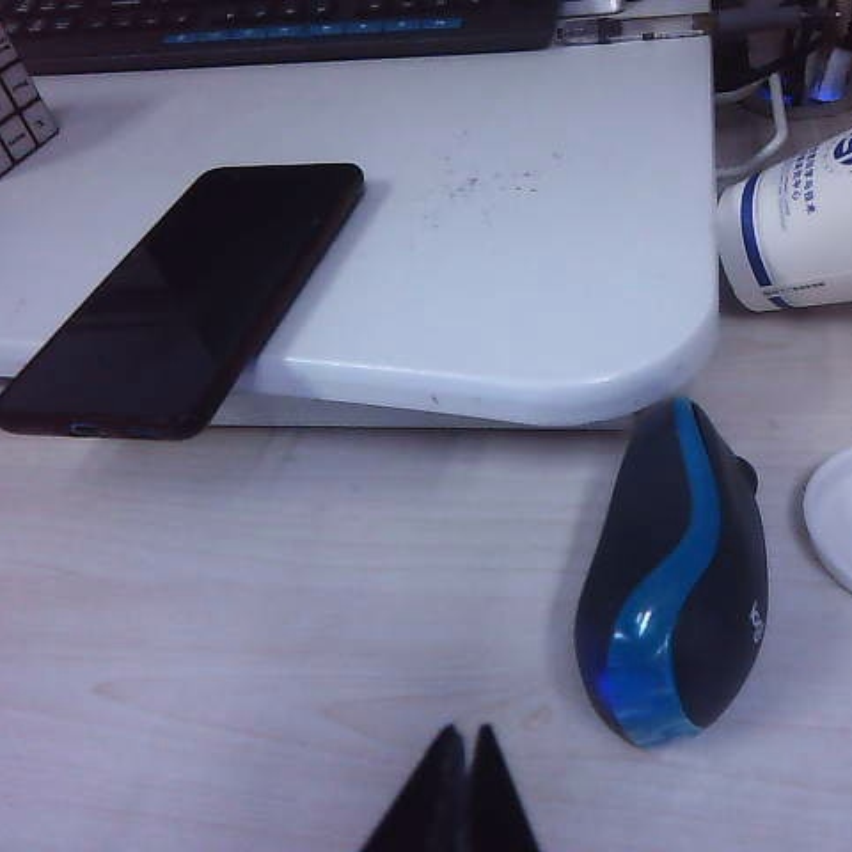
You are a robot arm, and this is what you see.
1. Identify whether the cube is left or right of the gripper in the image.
Going by the photo, left.
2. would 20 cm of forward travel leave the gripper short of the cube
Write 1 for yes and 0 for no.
1
